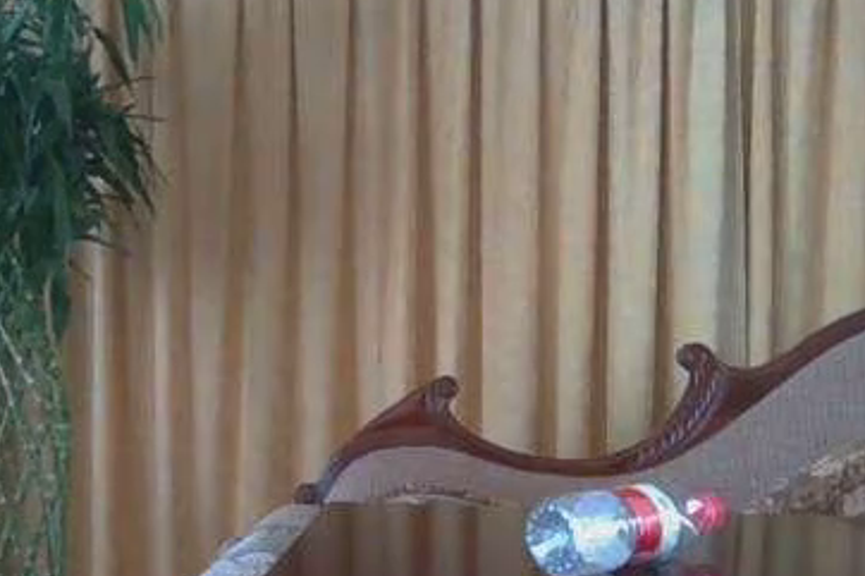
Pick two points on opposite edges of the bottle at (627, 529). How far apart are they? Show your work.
Actual size ≈ 6.0 cm
Edge pixels: (619, 489), (634, 564)
Size in pixels = √((634 − 619)² + (564 − 489)²) = 76 px
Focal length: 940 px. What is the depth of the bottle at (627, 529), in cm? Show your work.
Depth = focal length × actual size ÷ size in pixels = 940 × 6.0 ÷ 76 = 74.2 cm
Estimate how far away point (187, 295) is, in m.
2.82
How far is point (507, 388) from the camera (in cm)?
265.9
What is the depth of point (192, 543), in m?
2.85
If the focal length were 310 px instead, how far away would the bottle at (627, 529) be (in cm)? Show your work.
Depth = focal length × actual size ÷ size in pixels = 310 × 6.0 ÷ 76 = 24.5 cm
